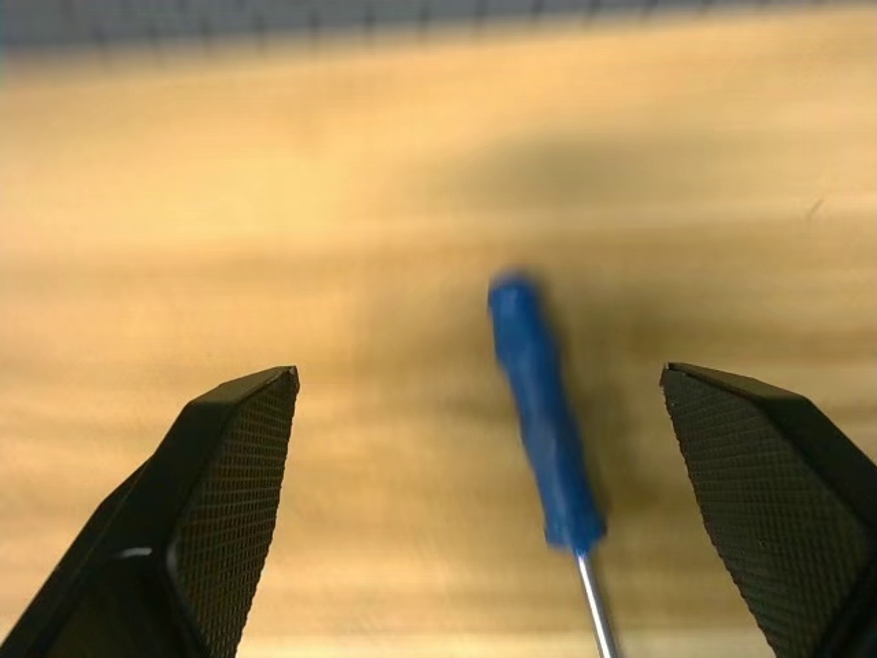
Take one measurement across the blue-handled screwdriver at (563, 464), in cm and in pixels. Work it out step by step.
Actual span ~ 1.4 cm
Opposite edges: (535, 472), (583, 459)
Span in pixels = sqrt((583 - 535)**2 + (472 - 459)**2) = 50 px
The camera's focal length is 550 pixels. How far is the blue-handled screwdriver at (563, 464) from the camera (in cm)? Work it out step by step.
Distance from the camera = focal length * actual span / span in pixels = 550 * 1.4 / 50 = 15.4 cm
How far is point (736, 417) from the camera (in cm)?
7.9
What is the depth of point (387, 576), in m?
0.156
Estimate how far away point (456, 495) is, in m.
0.163
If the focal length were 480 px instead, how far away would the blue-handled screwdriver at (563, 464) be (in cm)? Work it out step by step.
Distance from the camera = focal length * actual span / span in pixels = 480 * 1.4 / 50 = 13.4 cm
